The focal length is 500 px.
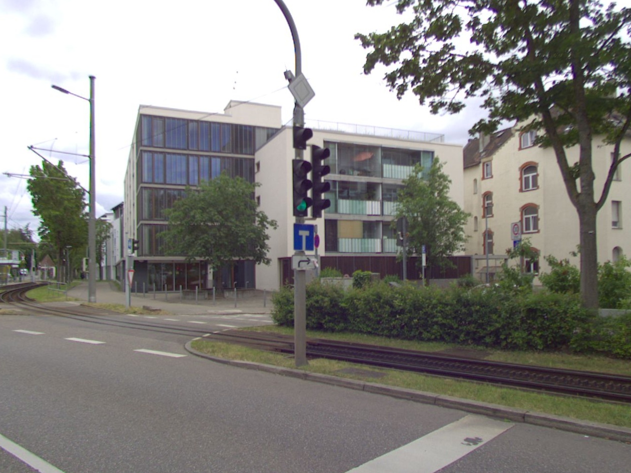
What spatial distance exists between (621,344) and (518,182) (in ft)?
122

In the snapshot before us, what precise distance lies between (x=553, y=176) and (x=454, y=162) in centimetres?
792

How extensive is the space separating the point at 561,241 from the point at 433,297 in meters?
32.4

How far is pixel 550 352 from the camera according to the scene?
8867mm

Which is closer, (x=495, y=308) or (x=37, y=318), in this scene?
(x=495, y=308)

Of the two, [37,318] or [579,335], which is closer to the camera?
[579,335]

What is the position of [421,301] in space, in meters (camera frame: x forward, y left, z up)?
(10.71, -2.29, -1.37)

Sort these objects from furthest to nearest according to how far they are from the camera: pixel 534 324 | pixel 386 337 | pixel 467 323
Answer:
pixel 386 337
pixel 467 323
pixel 534 324

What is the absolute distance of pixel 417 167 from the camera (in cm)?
3085

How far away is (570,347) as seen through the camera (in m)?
8.84

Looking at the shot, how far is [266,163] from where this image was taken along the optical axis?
38.2 m

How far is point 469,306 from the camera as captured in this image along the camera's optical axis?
10.5 meters

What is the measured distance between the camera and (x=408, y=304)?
10.9 m

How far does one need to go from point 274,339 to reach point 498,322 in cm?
479

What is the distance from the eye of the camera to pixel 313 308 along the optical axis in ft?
40.9

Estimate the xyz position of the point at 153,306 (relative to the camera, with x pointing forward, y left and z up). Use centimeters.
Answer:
(2381, 777, -328)

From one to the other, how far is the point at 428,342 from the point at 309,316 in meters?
3.63

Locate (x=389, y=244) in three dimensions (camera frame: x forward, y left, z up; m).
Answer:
(36.86, -5.51, -0.63)

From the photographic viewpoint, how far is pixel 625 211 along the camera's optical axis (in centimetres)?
3697

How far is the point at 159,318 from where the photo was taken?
17.1 meters

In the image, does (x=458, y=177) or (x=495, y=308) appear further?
(x=458, y=177)

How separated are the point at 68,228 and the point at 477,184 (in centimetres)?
3925

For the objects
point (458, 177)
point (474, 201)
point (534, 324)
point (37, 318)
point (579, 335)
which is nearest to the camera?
point (579, 335)
